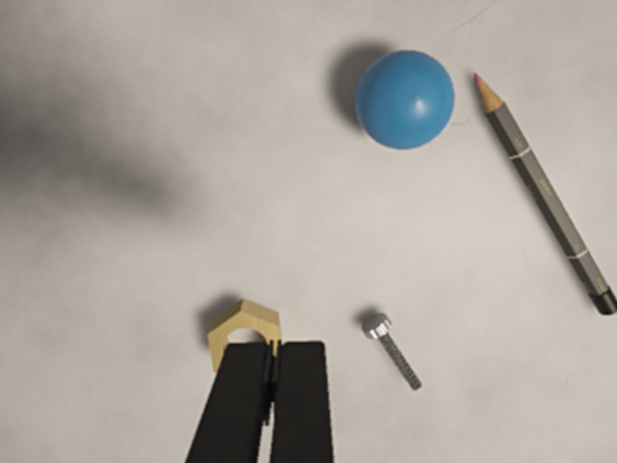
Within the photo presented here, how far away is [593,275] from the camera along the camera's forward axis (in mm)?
224

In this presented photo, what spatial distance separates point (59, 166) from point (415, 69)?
15.8cm

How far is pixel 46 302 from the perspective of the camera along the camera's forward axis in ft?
0.730

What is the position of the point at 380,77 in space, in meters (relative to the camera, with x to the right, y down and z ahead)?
(0.027, -0.058, 0.176)

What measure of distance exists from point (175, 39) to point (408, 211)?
12.9 cm

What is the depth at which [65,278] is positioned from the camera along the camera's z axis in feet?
0.723

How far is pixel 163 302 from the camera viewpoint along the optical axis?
0.226 m

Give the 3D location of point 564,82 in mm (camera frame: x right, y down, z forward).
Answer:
(117, -69, 213)

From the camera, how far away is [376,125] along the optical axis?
18.2cm

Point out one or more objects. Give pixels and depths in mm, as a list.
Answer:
- ball (404, 100): 173 mm
- nut (241, 317): 212 mm
- pencil (547, 199): 215 mm
- bolt (393, 351): 228 mm

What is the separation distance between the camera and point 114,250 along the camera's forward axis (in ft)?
0.718

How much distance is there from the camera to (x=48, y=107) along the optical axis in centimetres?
20.3

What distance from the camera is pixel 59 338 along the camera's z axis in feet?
0.744
